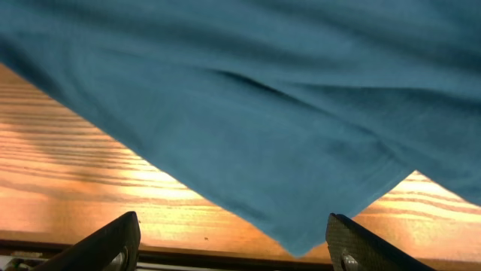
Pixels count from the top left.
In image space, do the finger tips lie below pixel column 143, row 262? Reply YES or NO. NO.
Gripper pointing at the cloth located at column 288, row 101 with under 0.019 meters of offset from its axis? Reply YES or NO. NO
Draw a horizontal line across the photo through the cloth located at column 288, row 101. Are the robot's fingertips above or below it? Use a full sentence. In the photo, the robot's fingertips are below the cloth located at column 288, row 101.
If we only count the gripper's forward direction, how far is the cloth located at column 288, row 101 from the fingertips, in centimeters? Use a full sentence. Along the gripper's pointing direction, the cloth located at column 288, row 101 lies ahead of the fingertips by 13.8 centimeters.
